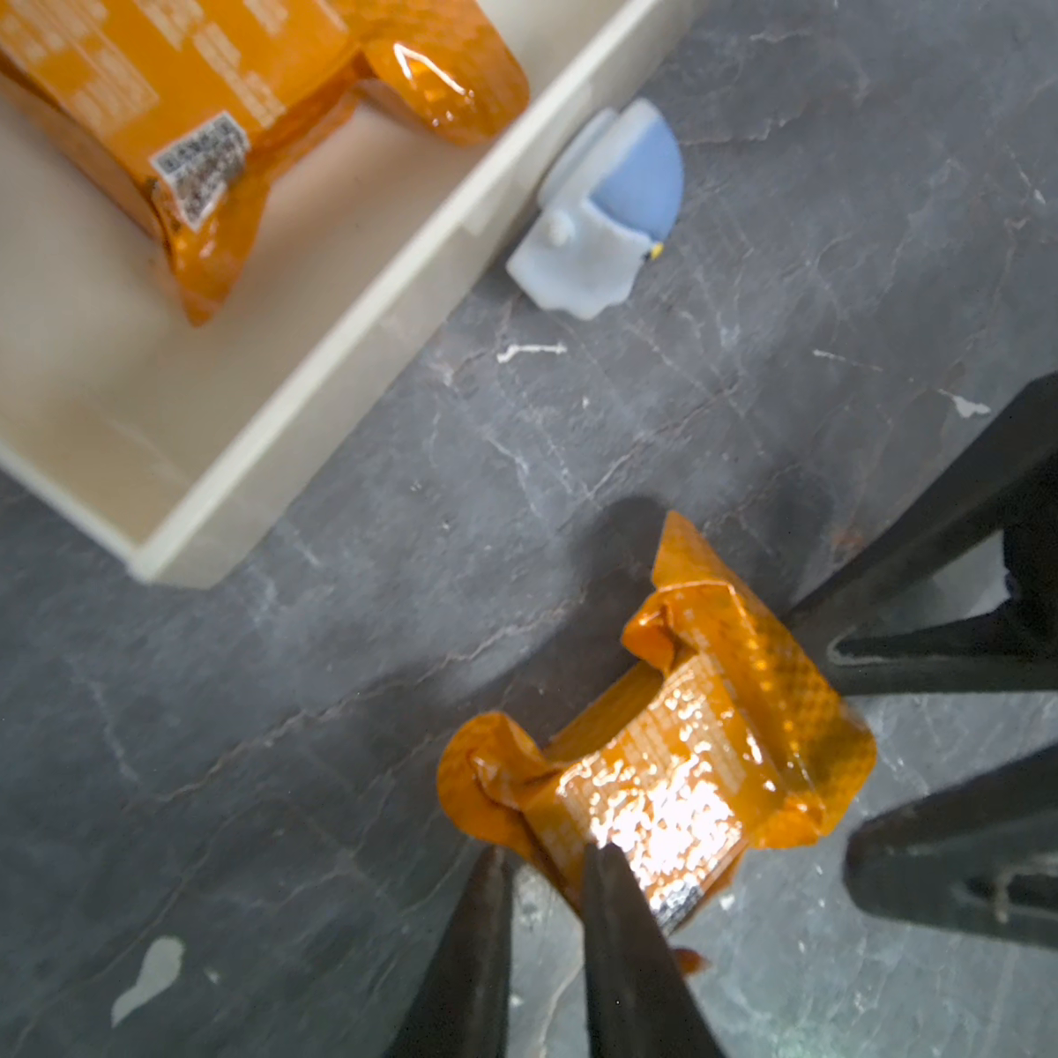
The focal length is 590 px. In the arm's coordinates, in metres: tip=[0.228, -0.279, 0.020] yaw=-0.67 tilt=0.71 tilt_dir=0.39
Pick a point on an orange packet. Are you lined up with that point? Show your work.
Orange packet: pixel (657, 817)
Spot straight below the gripper: (546, 869)
Gap right in the picture: about 0.019 m
Gap up in the picture: about 0.007 m
Picture right, in the arm's axes = (cos(yaw), sin(yaw)) = (cos(-0.67), sin(-0.67)) = (0.784, -0.621)
Picture up, in the arm's axes = (-sin(yaw), cos(yaw)) = (0.621, 0.784)
Move = gap right * picture right + gap up * picture up = 0.019 * (0.784, -0.621) + 0.007 * (0.621, 0.784) = (0.019, -0.006) m
New position = tip + move = (0.228, -0.279) + (0.019, -0.006) = (0.247, -0.285) m
Distance to move = sqrt(0.019^2 + (-0.006)^2) = 0.01992 m
Lined up (within 0.02 m)? 0.01992 < 0.02, so yes
